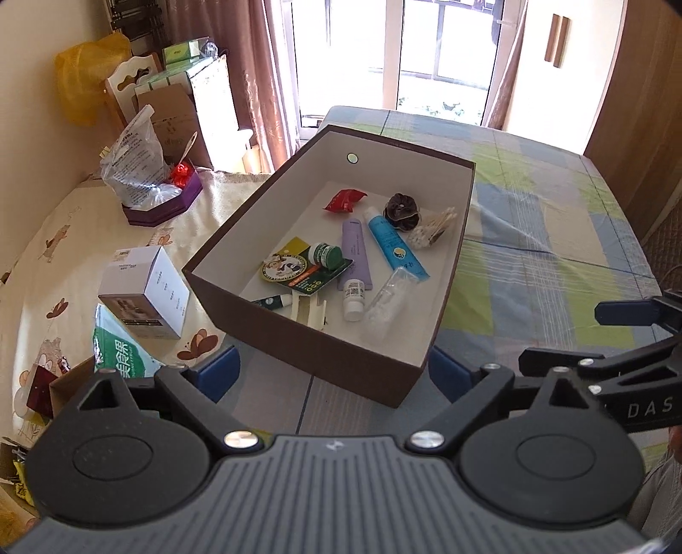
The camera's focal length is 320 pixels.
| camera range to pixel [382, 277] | 441 millimeters |
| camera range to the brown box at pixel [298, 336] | 280 millimeters |
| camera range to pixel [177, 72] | 891 millimeters |
